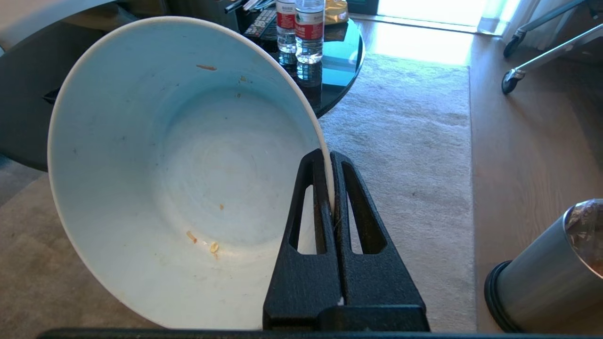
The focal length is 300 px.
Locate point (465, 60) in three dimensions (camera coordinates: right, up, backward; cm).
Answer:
(82.8, 57.0, -152.7)

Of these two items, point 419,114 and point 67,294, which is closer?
point 67,294

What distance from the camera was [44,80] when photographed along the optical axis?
0.685 meters

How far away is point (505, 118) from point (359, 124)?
599 mm

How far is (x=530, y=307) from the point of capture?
25.99 inches

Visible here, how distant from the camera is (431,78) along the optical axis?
1421mm

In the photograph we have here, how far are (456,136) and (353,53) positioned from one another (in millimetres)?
631

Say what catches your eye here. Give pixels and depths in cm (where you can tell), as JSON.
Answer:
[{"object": "trash bin", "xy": [546, 272], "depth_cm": 60.8}, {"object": "dish", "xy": [178, 174]}, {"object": "rug", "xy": [405, 156], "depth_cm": 109.8}, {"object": "scraps", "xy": [212, 246]}]

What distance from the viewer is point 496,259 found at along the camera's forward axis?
2.732 feet

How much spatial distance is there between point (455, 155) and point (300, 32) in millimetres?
744

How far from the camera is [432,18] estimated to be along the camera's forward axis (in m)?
1.835

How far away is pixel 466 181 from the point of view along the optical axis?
1.016m

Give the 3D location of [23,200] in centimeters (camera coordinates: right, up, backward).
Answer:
(-93.2, -9.5, -101.2)

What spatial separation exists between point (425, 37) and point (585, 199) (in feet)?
3.731

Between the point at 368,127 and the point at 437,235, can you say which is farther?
the point at 368,127

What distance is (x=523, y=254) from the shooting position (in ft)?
2.266

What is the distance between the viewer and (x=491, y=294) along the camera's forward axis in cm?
76.4

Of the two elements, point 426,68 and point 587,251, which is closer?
point 587,251
